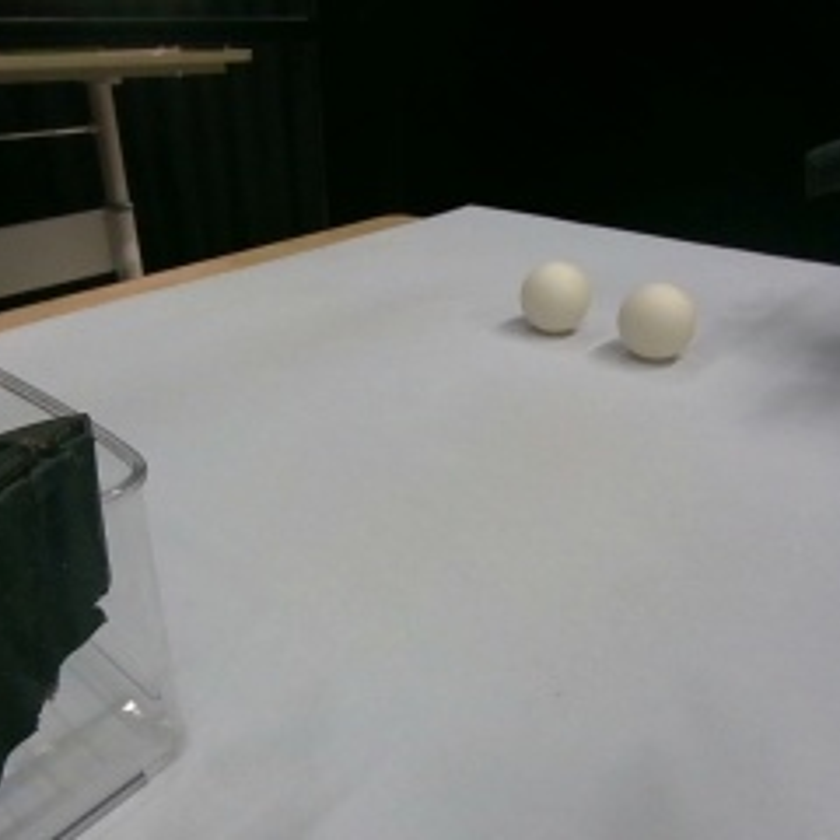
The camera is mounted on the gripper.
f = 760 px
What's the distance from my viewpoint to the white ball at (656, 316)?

Around 38.7 cm

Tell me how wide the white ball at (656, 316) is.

Around 3.8 cm

